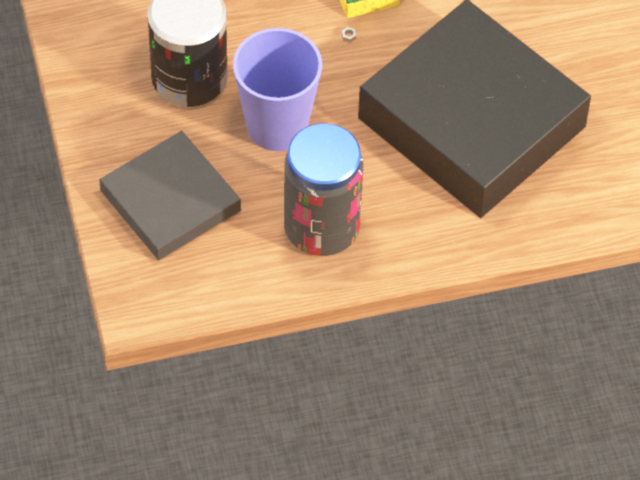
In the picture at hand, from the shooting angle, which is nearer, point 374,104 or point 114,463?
point 374,104

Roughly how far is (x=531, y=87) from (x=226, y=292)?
352mm

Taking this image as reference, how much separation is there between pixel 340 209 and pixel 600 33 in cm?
37.7

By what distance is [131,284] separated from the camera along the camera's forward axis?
2.527m

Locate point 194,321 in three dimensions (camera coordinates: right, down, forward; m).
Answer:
(-0.115, 0.075, 2.507)

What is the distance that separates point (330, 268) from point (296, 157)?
13.6 centimetres

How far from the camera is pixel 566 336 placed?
345.1 centimetres

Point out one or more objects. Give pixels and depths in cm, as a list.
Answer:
- box (473,107): 257.3 cm
- can (188,50): 254.9 cm

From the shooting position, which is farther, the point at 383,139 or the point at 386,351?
the point at 386,351

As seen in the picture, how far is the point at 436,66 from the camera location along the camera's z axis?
2.597 m

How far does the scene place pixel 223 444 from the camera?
336.1cm

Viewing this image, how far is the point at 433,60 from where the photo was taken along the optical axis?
260.1cm

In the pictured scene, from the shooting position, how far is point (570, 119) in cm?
258.2

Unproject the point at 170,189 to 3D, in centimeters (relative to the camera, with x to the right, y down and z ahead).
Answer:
(-14.0, -4.7, 255.7)

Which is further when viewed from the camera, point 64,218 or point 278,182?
point 64,218

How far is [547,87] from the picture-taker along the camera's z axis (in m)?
2.586

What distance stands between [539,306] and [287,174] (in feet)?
3.489

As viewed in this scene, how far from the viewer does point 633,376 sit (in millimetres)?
3422
